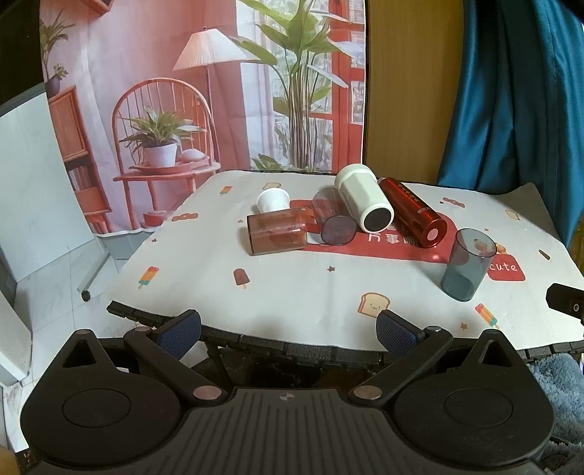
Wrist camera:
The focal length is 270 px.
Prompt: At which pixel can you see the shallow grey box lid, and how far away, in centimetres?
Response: I can't find the shallow grey box lid in this picture.

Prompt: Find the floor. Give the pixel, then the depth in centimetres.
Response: [55, 285], 109.0 centimeters

